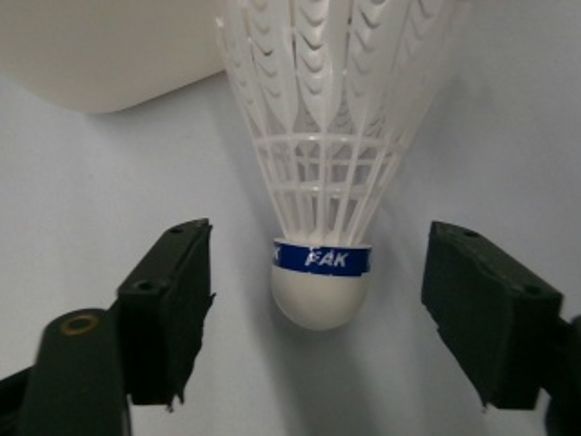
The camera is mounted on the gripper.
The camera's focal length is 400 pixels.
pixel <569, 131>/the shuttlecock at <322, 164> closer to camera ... shuttlecock at <322, 164>
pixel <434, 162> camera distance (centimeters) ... 12
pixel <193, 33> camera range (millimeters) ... 111
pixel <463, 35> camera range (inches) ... 5
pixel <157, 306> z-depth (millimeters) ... 66
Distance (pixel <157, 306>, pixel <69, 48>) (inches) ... 3
